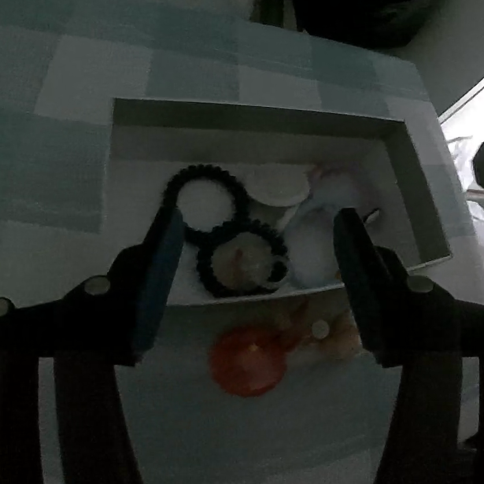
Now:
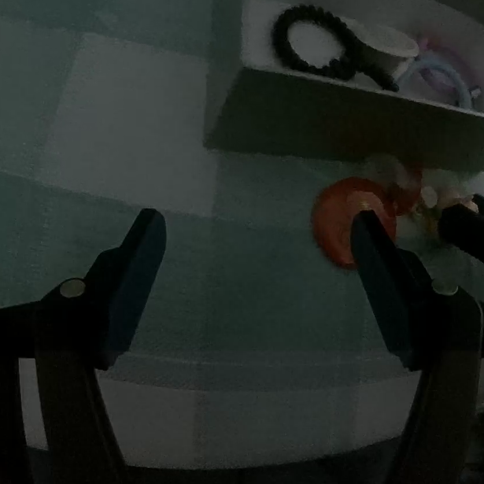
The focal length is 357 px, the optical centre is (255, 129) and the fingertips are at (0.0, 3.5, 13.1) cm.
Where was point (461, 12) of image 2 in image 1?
[355, 137]
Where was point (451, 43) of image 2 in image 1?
[351, 163]
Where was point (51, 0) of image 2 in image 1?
out of view
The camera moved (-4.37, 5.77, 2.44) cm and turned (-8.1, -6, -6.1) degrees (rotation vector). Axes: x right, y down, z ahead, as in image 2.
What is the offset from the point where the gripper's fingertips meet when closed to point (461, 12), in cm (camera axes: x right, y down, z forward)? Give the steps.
In image 1: (355, 137)
Lens distortion: too large to triangulate
Depth ≈ 19.3 cm
Right of the camera ≈ 13.2 cm
Down from the camera ≈ -7.6 cm
Offset = (right, down, depth) - fingertips = (13.2, -7.6, 19.3) - (0.0, 3.5, 13.1) = (13.2, -11.1, 6.2) cm
If I closed now, would that point be between the fingertips? no
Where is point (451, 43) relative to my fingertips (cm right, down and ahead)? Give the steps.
In image 1: (351, 163)
Lens distortion: too large to triangulate
Depth ≈ 21.6 cm
Right of the camera ≈ 13.6 cm
Down from the camera ≈ -6.0 cm
Offset = (right, down, depth) - fingertips = (13.6, -6.0, 21.6) - (0.0, 3.5, 13.1) = (13.6, -9.5, 8.5) cm
If I closed now, would that point be between the fingertips? no
